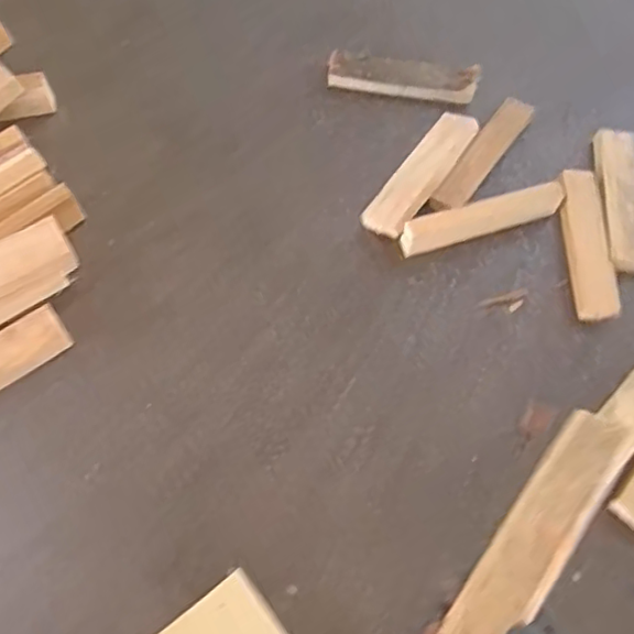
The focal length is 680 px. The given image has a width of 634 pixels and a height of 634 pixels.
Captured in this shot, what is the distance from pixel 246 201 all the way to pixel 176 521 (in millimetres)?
304

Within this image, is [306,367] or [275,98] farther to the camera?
[275,98]

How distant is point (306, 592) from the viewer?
1.701 ft

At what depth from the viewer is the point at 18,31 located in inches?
28.54

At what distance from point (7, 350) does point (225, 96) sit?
0.343 meters

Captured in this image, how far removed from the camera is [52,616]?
0.495m

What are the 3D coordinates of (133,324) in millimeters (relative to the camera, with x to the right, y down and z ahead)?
(-162, 6, 599)

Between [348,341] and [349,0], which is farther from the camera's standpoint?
[349,0]

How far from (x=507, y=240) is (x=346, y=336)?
189 mm

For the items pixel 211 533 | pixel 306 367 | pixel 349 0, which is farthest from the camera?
pixel 349 0

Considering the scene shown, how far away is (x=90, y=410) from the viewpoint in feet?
1.868

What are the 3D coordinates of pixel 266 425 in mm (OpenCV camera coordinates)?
(-42, 91, 567)

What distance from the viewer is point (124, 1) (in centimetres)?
75.6

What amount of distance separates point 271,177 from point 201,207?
0.077 meters

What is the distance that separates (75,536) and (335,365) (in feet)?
0.816

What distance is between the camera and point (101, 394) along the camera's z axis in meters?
0.575

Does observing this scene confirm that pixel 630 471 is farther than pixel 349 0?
No

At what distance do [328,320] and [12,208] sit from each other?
0.297 m

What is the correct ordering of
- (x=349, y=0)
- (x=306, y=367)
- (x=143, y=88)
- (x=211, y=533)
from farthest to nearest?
(x=349, y=0), (x=143, y=88), (x=306, y=367), (x=211, y=533)

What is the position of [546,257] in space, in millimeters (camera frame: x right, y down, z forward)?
(220, -57, 648)

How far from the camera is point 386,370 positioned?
59.2cm

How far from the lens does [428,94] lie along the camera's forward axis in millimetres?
720

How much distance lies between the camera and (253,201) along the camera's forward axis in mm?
660
